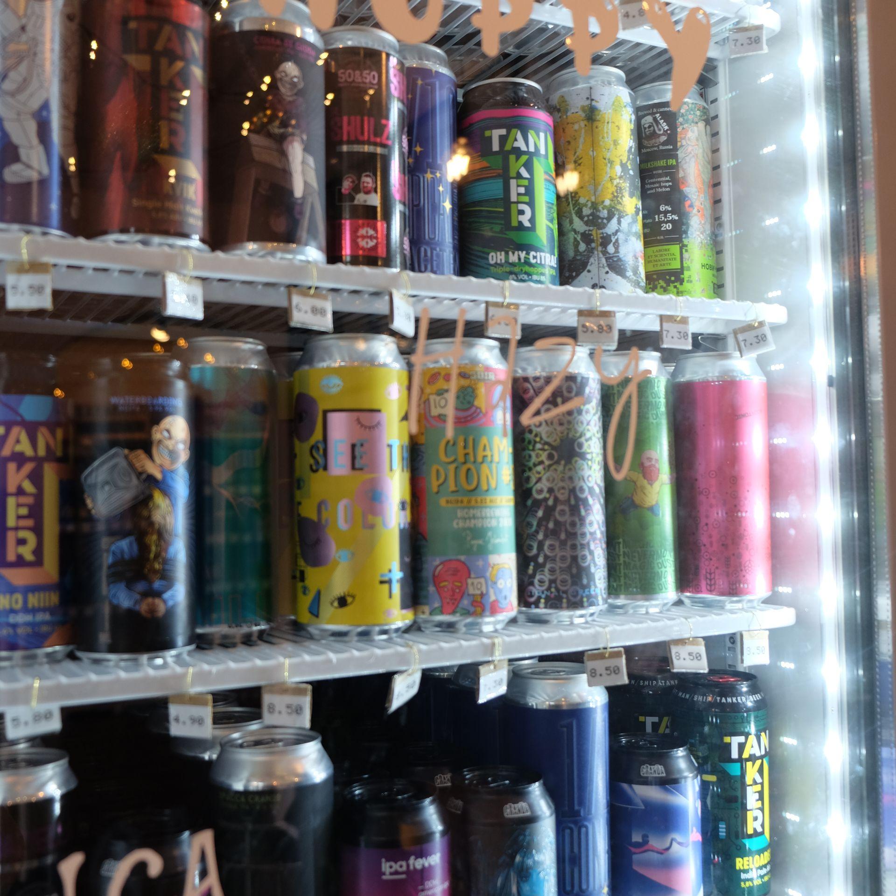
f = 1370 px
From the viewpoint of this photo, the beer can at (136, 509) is 71.7 centimetres away.
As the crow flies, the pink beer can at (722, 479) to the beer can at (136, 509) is 40.2 centimetres.
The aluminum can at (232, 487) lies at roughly 76.7 centimetres from the camera.
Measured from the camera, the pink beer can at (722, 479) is 91.9 centimetres away.
